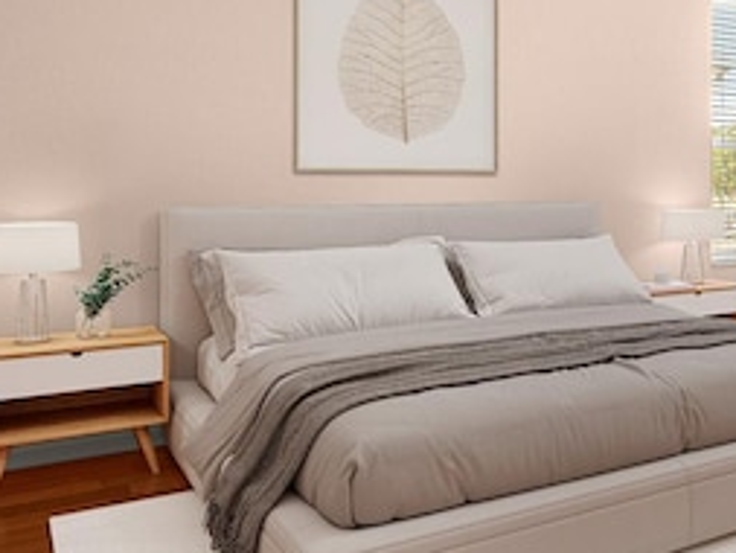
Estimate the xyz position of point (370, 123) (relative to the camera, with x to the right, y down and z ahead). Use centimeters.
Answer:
(3, -77, 469)

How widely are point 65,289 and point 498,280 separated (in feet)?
5.96

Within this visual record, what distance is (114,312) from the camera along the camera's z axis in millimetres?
4307

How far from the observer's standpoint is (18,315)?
4105 mm

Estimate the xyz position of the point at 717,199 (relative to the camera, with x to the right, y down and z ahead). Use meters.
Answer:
(2.30, -0.49, 5.74)

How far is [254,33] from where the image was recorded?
4414 millimetres

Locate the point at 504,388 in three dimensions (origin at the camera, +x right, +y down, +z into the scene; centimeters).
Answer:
(42, 34, 281)

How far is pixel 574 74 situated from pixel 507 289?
165cm

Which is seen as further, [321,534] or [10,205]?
[10,205]

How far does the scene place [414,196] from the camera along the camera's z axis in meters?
4.82

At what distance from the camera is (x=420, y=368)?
9.86 ft

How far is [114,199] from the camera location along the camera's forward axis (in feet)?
14.1

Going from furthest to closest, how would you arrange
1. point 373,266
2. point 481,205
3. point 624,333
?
point 481,205
point 373,266
point 624,333

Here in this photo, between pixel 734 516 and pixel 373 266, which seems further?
pixel 373 266

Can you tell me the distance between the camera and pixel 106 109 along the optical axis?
4224 millimetres

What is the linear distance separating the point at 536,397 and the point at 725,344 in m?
0.96

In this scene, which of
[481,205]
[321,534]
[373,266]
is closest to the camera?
[321,534]

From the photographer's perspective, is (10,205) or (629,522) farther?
(10,205)

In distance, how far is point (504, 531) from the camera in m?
2.53

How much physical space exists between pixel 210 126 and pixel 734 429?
269 cm

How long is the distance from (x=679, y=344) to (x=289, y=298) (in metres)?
1.55

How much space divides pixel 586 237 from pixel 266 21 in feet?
6.63

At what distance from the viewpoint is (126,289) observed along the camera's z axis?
4.30 metres
